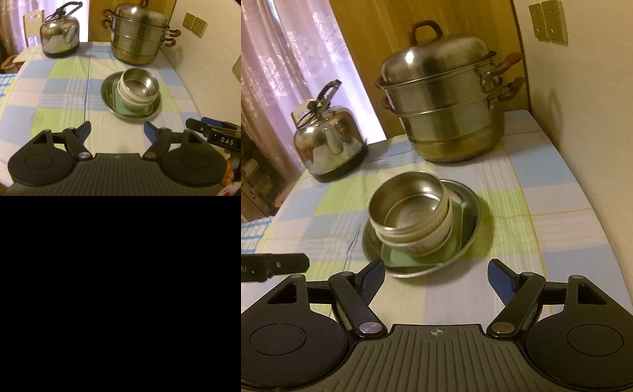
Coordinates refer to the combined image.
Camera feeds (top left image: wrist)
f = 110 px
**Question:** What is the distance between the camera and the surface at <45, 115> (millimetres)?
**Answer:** Roughly 307 millimetres from the viewpoint.

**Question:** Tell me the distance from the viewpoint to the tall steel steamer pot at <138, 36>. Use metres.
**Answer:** 0.408 metres, roughly.

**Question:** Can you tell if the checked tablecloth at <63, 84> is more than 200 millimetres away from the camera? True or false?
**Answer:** true

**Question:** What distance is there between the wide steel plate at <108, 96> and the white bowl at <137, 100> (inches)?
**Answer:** Looks like 4.5 inches.

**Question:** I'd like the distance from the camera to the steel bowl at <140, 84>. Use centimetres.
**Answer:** The camera is 36.7 centimetres from the steel bowl at <140, 84>.

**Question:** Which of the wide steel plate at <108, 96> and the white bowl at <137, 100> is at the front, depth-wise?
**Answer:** The white bowl is the nearer one.

